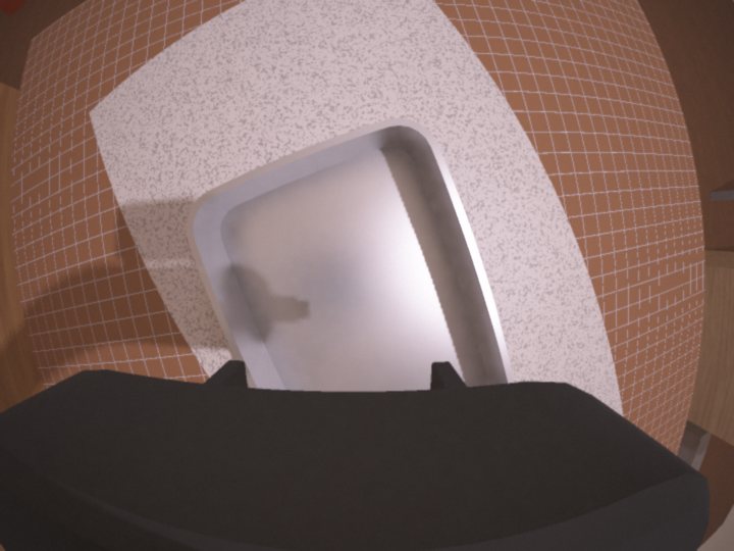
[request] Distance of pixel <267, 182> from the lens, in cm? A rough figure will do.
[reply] 20cm
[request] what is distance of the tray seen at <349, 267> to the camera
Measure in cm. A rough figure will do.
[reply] 24cm
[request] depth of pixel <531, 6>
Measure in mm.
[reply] 225mm
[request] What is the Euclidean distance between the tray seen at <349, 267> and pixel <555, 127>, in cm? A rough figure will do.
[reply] 22cm
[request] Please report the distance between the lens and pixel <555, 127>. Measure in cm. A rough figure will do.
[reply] 24cm
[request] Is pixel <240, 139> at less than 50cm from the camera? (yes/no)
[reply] yes
